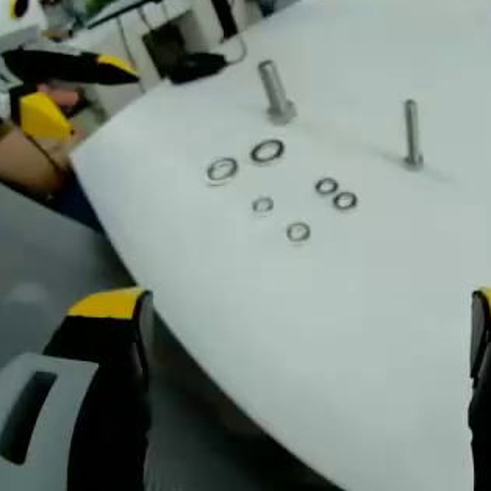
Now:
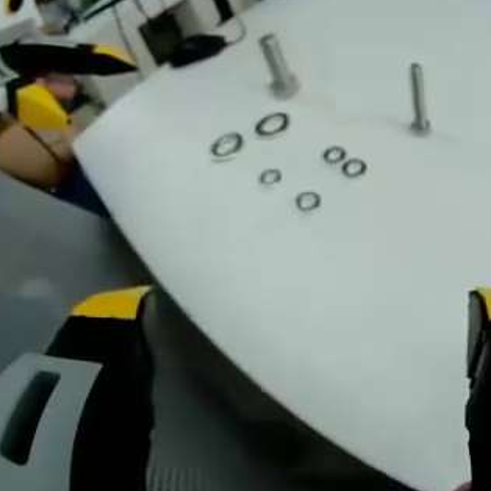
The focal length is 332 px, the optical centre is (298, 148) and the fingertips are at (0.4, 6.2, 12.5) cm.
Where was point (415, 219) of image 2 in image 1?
[403, 254]
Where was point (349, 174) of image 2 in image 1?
[340, 207]
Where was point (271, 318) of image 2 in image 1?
[259, 343]
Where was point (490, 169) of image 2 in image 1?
[480, 205]
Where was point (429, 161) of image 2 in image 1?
[421, 196]
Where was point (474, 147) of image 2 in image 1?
[466, 183]
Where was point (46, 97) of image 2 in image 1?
[48, 105]
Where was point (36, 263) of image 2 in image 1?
[31, 270]
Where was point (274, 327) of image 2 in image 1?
[262, 352]
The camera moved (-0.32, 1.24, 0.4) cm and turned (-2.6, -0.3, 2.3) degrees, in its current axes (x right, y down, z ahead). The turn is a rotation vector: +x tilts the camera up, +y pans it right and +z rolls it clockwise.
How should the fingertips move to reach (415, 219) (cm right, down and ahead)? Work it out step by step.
Same point in image 1: (403, 254)
Lens distortion: too large to triangulate
Depth by eye ~ 20.2 cm
Right of the camera ~ 7.5 cm
Down from the camera ~ 4.6 cm
From the fingertips = (right, down, depth) - fingertips = (7.5, 4.6, 20.2) - (0.4, 6.2, 12.5) = (7.1, -1.6, 7.7) cm
Between the fingers? no
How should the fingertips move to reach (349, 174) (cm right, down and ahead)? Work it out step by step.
Same point in image 1: (340, 207)
Lens distortion: small
With the camera's turn undone = (340, 207) rotated by (2.6, 0.3, -2.3) degrees = (343, 190)
Disparity in y = 190 - 174 = 16 px
Pixels from centre = 190 - 148 = 42 px
Depth = (focal length * move down - pixels from centre * move ahead) / disparity = (332 * 1.24 - 42 * 0.4) / 16 = (411.68 - 16.8) / 16 = 394.88 / 16 = 24.7 cm
Right of the camera = (x - centre x) * depth / focal length = (349 - 298) * 24.7 / 332 = 3.8 cm
Down from the camera = (y - centre y) * depth / focal length = (174 - 148) * 24.7 / 332 = 1.9 cm
From the fingertips = (right, down, depth) - fingertips = (3.8, 1.9, 24.7) - (0.4, 6.2, 12.5) = (3.4, -4.3, 12.2) cm
Between the fingers? no
